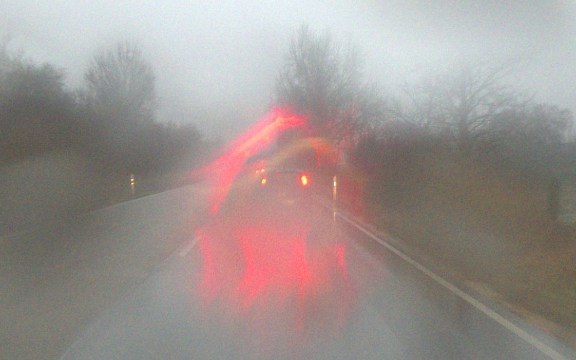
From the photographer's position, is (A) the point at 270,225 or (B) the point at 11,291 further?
(A) the point at 270,225

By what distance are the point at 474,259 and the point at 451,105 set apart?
17232 mm

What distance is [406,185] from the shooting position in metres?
34.5

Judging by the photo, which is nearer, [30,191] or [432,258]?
[432,258]

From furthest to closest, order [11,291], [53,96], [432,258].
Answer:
[53,96], [432,258], [11,291]

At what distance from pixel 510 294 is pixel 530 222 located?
1151 cm

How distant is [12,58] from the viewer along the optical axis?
3259 cm

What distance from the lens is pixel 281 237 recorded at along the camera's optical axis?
74.5 feet

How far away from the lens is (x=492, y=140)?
26974 millimetres

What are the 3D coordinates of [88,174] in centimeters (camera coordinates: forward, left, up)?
(4444, 1071, 30)

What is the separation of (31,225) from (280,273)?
6.78 metres

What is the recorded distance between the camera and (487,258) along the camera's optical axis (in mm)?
13722

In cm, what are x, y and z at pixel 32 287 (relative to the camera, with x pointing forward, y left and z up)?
(1006, 310, -125)

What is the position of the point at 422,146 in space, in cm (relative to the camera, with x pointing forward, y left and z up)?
(3898, -631, 151)

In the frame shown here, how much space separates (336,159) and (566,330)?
30.2 m

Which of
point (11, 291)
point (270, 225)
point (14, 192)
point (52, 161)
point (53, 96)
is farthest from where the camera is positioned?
point (53, 96)

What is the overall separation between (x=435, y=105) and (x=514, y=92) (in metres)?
3.25

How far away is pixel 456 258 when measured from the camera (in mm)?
13816

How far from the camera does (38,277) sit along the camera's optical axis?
1095 cm

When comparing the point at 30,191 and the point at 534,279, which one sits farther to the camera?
the point at 30,191

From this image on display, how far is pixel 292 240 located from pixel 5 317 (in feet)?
48.6

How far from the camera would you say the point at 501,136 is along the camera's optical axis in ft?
103

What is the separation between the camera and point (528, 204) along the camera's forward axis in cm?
2203
